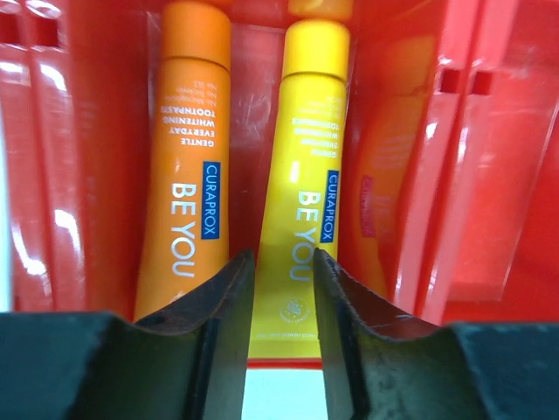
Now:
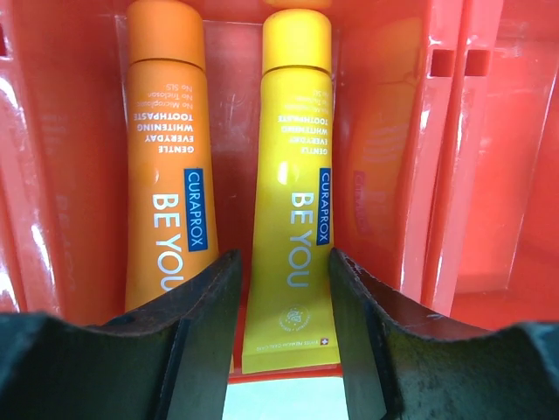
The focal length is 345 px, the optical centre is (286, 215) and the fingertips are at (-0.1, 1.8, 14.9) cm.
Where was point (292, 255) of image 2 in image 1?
[295, 249]
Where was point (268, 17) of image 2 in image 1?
[291, 25]
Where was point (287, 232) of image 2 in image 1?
[293, 227]
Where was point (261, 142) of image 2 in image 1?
[276, 141]
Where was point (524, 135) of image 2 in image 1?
[526, 153]
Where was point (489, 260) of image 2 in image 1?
[485, 271]
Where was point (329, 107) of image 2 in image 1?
[342, 113]
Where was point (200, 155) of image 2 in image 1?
[219, 149]
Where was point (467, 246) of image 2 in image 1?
[464, 258]
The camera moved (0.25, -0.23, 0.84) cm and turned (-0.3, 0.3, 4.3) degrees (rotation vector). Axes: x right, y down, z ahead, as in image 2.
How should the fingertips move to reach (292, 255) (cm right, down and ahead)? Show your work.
In image 1: (295, 249)
Lens distortion: small
With the camera's turn undone = (295, 249) rotated by (0.3, -0.3, -4.3) degrees = (296, 246)
Disparity in y = 246 - 255 = -9 px, too small to triangulate
Estimated depth ≈ 13.9 cm
Right of the camera = (x - centre x) * depth / focal length = (292 - 286) * 13.9 / 345 = 0.2 cm
Down from the camera = (y - centre y) * depth / focal length = (255 - 215) * 13.9 / 345 = 1.6 cm
From the fingertips = (right, down, depth) - fingertips = (0.2, 1.6, 13.9) - (-0.1, 1.8, 14.9) = (0.3, -0.2, -1.0) cm
Would the fingertips close on that exact spot? yes
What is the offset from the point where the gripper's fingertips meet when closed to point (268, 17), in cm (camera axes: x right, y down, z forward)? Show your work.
In image 1: (291, 25)
Lens distortion: small
With the camera's turn undone = (291, 25) rotated by (0.3, -0.3, -4.3) degrees = (275, 23)
Disparity in x = 275 - 268 = 7 px, too small to triangulate
Estimated depth ≈ 13.7 cm
Right of the camera = (x - centre x) * depth / focal length = (268 - 286) * 13.7 / 345 = -0.7 cm
Down from the camera = (y - centre y) * depth / focal length = (17 - 215) * 13.7 / 345 = -7.9 cm
From the fingertips = (right, down, depth) - fingertips = (-0.7, -7.9, 13.7) - (-0.1, 1.8, 14.9) = (-0.6, -9.7, -1.2) cm
Would the fingertips close on that exact spot? no
